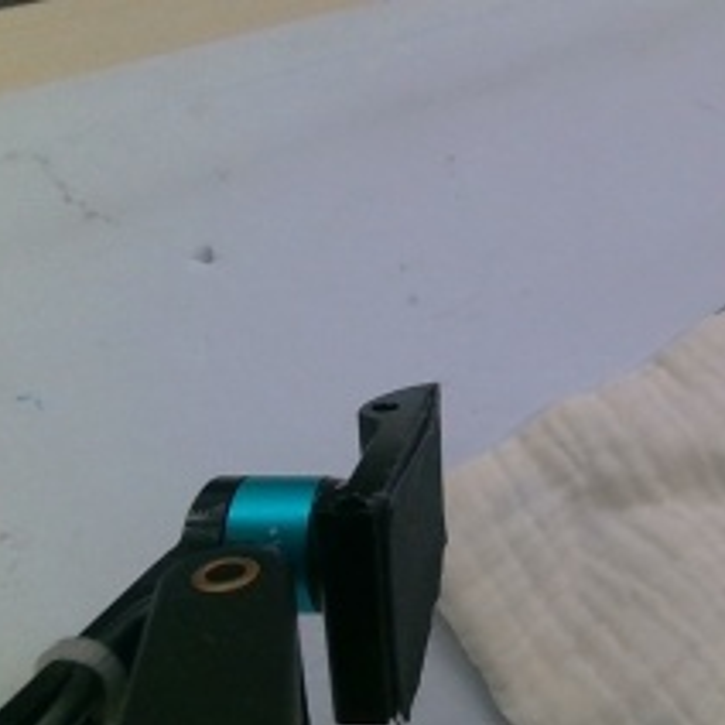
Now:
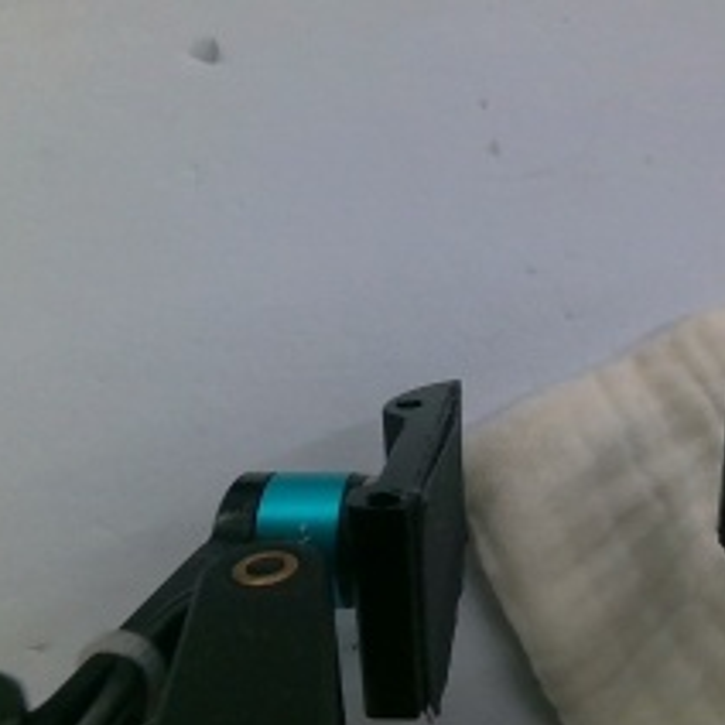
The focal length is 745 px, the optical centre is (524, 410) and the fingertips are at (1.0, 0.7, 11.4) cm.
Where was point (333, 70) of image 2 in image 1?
[295, 257]
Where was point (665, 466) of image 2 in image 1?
[542, 507]
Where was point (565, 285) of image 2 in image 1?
[467, 389]
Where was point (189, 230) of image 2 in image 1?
[204, 385]
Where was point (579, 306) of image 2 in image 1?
[481, 404]
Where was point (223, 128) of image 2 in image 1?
[222, 309]
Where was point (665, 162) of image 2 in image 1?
[533, 293]
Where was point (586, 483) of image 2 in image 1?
[488, 522]
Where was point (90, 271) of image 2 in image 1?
[141, 421]
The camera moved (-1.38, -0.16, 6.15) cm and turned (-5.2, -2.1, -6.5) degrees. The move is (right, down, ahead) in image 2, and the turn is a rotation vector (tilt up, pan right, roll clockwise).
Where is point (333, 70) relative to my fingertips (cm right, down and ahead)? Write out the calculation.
In image 1: (295, 257)
Lens distortion: small
Corrected for the turn = (295, 257) rotated by (5.2, 2.1, 6.5) degrees = (342, 163)
Parallax in y = 163 - 70 = 93 px
Pixels from centre = 163 - 410 = -247 px
Depth = (focal length * move down - pixels from centre * move ahead) / parallax = (745 * (-0.16) - (-247) * 6.15) / 93 = (-119.2 - (-1519.05)) / 93 = 1399.85 / 93 = 15.1 cm
Right of the camera = (x - centre x) * depth / focal length = (333 - 524) * 15.1 / 745 = -3.9 cm
Down from the camera = (y - centre y) * depth / focal length = (70 - 410) * 15.1 / 745 = -6.9 cm
Offset = (right, down, depth) - fingertips = (-3.9, -6.9, 15.1) - (1.0, 0.7, 11.4) = (-4.9, -7.6, 3.7) cm
Would the fingertips close on that exact spot? no
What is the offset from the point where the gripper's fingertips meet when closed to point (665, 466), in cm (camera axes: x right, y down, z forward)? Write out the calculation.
In image 1: (542, 507)
Lens distortion: small
Corrected for the turn = (542, 507) rotated by (5.2, 2.1, 6.5) degrees = (562, 442)
Parallax in x = 562 - 665 = -103 px
Pixels from centre = 562 - 524 = 38 px
Depth = (focal length * move right - pixels from centre * move ahead) / parallax = (745 * (-1.38) - 38 * 6.15) / (-103) = (-1028.1 - 233.7) / (-103) = -1261.8 / (-103) = 12.3 cm
Right of the camera = (x - centre x) * depth / focal length = (665 - 524) * 12.3 / 745 = 2.3 cm
Down from the camera = (y - centre y) * depth / focal length = (466 - 410) * 12.3 / 745 = 0.9 cm
Offset = (right, down, depth) - fingertips = (2.3, 0.9, 12.3) - (1.0, 0.7, 11.4) = (1.3, 0.2, 0.9) cm
Would the fingertips close on that exact spot? maybe
